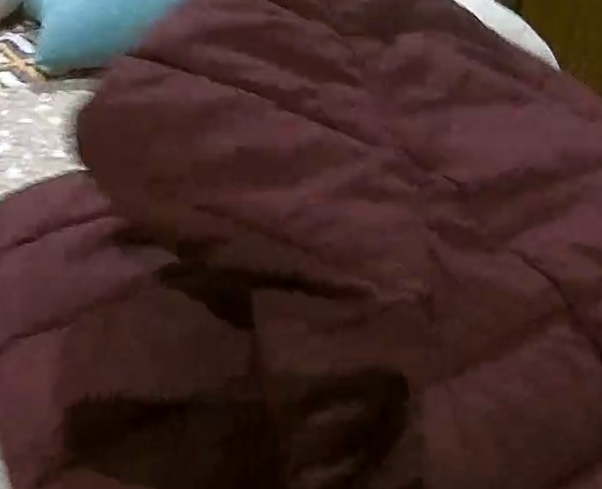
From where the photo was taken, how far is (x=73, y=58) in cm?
53.8

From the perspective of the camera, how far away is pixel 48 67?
0.53 m

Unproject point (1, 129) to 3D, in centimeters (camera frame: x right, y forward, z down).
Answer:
(-24.9, 42.3, -11.0)

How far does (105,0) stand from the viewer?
0.55 metres

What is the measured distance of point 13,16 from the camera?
2.500 feet

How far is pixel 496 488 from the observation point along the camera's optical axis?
4.37 inches

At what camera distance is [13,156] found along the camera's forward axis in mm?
385

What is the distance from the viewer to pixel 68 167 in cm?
38.2

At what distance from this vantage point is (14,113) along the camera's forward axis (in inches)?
17.81

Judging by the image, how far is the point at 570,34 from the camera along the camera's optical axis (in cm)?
247.7
